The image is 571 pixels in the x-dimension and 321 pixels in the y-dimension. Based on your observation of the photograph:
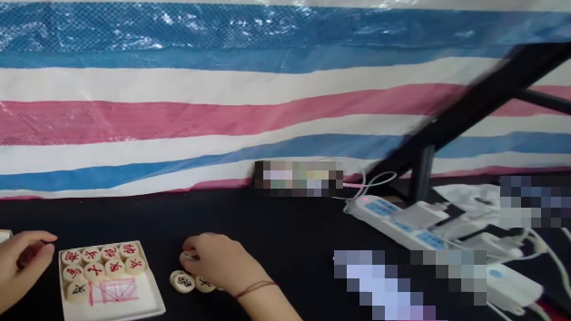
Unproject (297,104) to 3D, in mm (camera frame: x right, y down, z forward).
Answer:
(17, -102, 463)

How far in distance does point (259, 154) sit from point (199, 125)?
0.674 ft

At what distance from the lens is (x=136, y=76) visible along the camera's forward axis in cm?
27.6

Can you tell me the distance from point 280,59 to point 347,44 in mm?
68

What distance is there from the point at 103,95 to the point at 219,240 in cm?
27.0

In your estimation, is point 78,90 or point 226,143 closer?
point 78,90

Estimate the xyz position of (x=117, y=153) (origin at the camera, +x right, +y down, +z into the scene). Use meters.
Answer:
(-0.199, -0.011, 0.340)

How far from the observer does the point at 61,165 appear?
0.990 ft

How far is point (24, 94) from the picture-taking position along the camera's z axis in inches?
8.86

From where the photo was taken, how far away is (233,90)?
351 mm

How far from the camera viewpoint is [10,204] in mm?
394

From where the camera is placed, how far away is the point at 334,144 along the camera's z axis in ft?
2.19

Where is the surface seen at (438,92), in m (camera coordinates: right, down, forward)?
(0.213, -0.146, 0.646)

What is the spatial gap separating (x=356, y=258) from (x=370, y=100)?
1.384 ft

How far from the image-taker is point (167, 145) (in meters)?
0.39

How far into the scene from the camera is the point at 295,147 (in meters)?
0.63

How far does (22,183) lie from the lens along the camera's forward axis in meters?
0.29

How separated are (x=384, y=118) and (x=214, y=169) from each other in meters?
0.30

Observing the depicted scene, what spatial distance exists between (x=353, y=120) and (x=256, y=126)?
0.711ft
